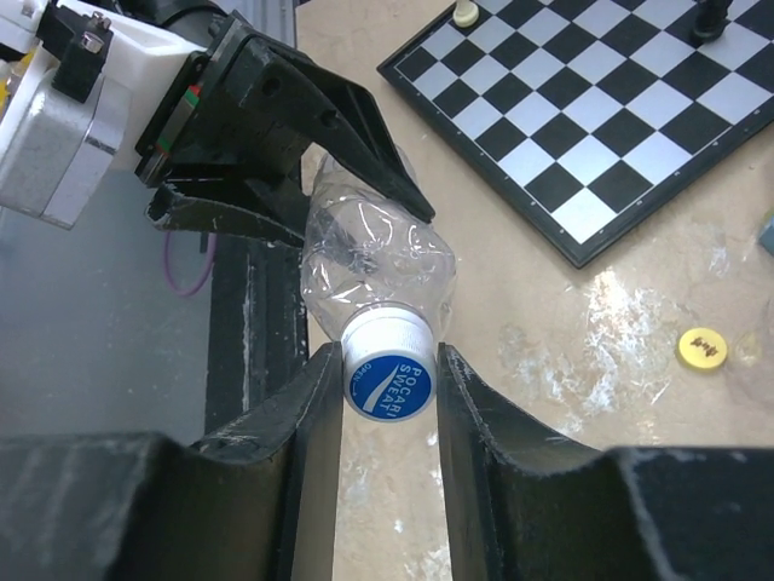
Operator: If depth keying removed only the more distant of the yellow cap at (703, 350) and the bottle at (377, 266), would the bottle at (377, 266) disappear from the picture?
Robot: no
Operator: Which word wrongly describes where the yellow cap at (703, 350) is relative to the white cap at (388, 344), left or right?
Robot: left
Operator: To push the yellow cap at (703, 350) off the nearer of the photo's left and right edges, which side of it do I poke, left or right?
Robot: left
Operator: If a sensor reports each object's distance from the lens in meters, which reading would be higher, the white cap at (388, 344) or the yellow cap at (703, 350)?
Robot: the yellow cap
